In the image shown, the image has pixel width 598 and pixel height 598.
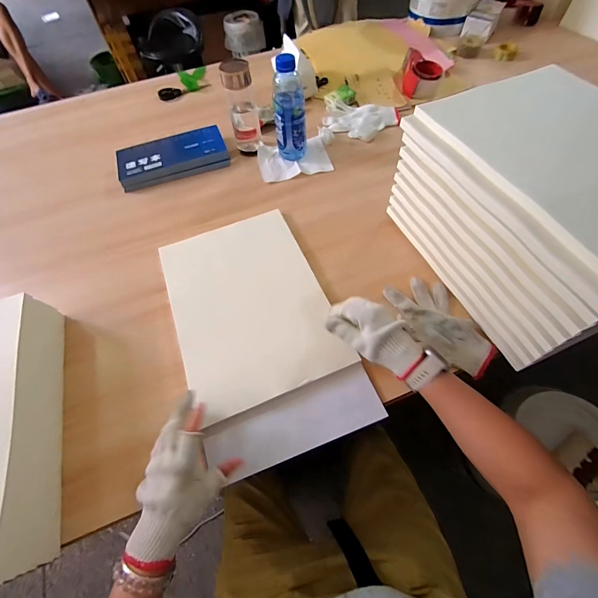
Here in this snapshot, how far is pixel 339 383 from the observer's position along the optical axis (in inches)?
18.19

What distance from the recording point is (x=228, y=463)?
0.379 meters

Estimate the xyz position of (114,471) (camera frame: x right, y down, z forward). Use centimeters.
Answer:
(-26.2, 24.4, 43.4)

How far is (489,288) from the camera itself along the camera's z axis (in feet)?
1.476

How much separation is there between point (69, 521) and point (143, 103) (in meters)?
1.031

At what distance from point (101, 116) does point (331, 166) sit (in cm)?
71.1

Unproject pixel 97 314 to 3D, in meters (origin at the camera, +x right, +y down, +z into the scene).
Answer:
(-0.366, 0.028, 0.558)

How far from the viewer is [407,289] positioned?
544 mm

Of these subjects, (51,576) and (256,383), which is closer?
(256,383)

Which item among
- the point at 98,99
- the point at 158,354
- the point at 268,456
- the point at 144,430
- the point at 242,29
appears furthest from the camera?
the point at 242,29

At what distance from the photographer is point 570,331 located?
34.9 cm

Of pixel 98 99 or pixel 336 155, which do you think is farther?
pixel 98 99

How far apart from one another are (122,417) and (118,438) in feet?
0.099

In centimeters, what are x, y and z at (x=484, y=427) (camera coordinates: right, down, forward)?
(21.5, 14.9, 35.6)

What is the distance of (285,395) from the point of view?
18.02 inches

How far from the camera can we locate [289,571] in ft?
1.583

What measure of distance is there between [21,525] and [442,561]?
59.2 cm

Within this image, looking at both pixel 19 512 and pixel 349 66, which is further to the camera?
pixel 349 66

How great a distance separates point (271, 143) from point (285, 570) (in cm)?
90.4

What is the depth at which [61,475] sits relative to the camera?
1.407 feet

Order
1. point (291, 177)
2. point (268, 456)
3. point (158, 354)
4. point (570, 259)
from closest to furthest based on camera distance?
point (570, 259) → point (268, 456) → point (158, 354) → point (291, 177)

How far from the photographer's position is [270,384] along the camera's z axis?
0.469 m

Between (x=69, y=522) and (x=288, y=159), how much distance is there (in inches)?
30.81
